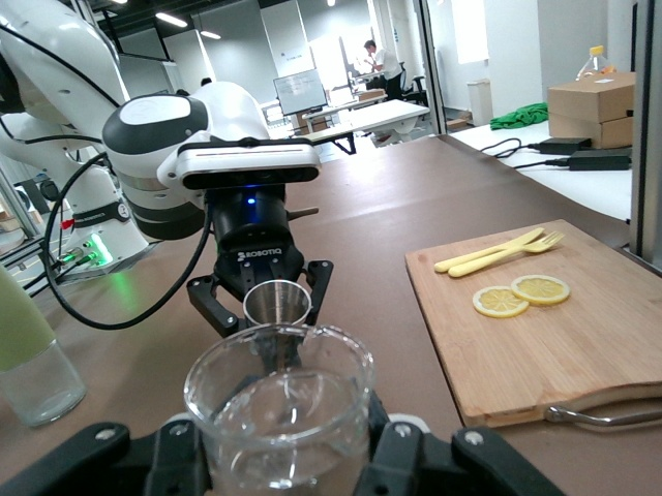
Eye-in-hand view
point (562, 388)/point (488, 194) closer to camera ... Point (562, 388)
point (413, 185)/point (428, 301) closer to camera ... Point (428, 301)
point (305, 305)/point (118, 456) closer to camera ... Point (118, 456)
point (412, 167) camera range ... 117.6 centimeters
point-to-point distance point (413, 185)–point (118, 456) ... 95.4 centimeters
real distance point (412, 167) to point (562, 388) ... 93.4 centimeters
